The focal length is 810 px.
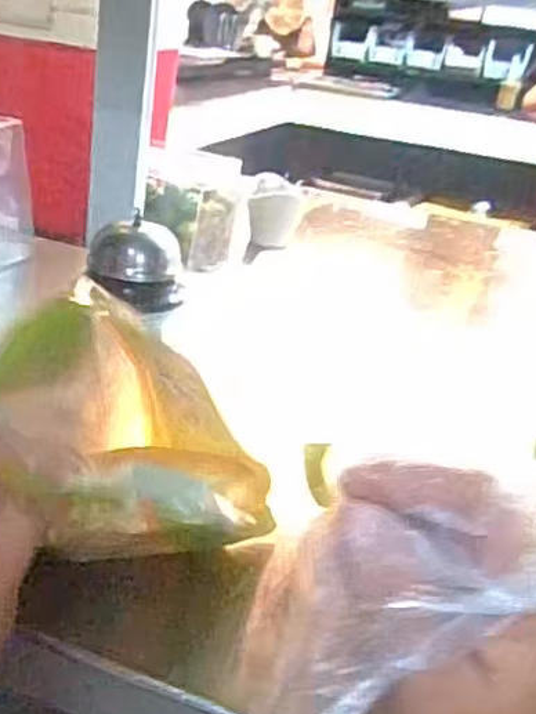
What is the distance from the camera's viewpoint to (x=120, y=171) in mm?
815

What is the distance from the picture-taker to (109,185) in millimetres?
820

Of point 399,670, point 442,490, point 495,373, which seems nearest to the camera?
point 399,670

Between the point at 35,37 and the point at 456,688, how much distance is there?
89.9 centimetres

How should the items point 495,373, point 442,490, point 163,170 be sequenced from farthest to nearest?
point 163,170 > point 495,373 > point 442,490

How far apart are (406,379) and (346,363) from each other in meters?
0.08

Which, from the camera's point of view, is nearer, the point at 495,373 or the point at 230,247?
the point at 495,373

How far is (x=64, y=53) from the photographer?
3.010 ft

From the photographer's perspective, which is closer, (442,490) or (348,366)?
(442,490)

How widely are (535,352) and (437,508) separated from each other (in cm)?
70.5

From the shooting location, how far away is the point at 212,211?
38.81 inches

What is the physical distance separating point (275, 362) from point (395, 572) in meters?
0.71

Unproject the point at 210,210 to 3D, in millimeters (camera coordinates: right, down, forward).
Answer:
(-70, -164, 983)

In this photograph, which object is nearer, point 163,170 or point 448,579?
point 448,579

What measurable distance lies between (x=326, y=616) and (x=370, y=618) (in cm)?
1.2

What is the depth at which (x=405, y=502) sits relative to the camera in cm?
23.4

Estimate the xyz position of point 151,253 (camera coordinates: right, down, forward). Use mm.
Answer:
(-98, -82, 684)

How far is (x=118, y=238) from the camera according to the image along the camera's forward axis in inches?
27.00

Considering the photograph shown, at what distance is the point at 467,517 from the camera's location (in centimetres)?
23.0

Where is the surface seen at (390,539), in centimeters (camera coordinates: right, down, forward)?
(3.4, 5.2, 22.7)

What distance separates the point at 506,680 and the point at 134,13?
692 mm

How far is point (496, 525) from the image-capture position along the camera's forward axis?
0.742ft

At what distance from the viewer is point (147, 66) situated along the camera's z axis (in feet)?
2.55
